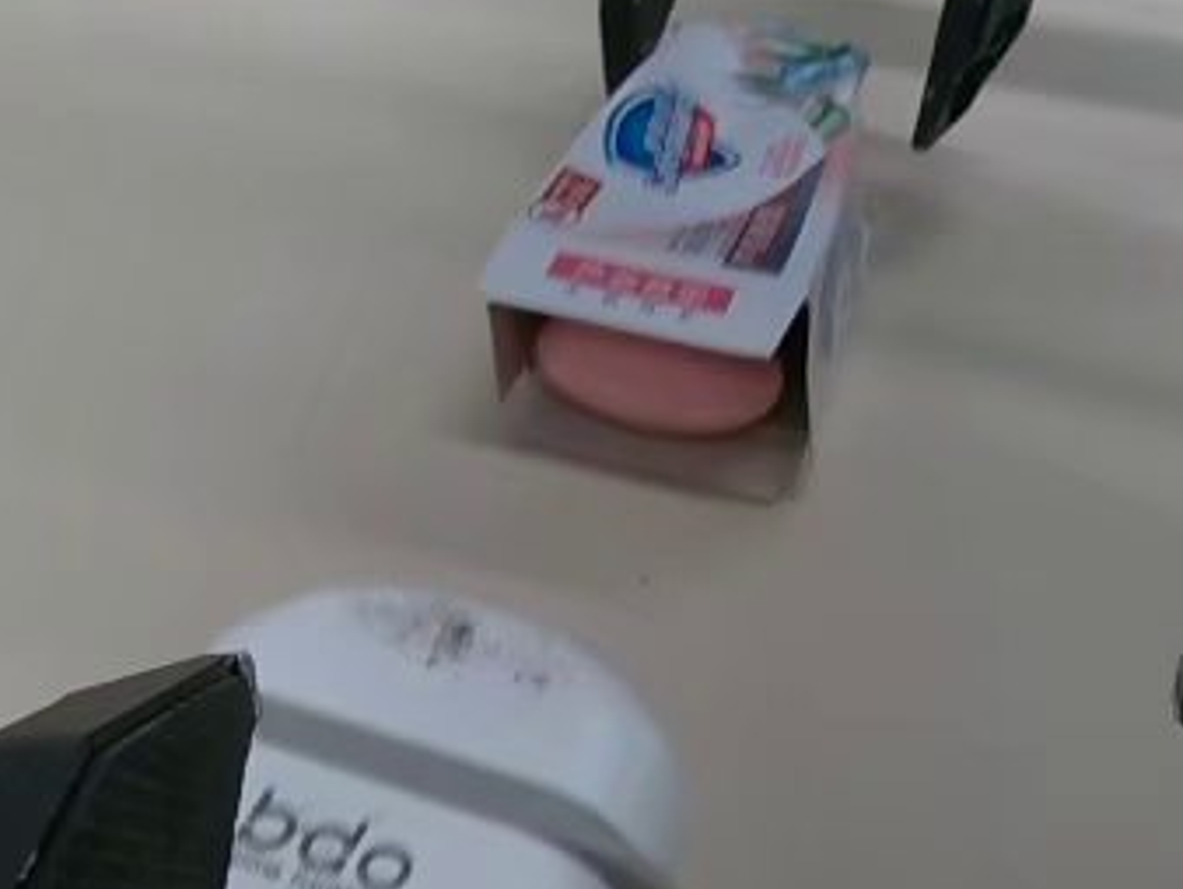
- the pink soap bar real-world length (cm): 4
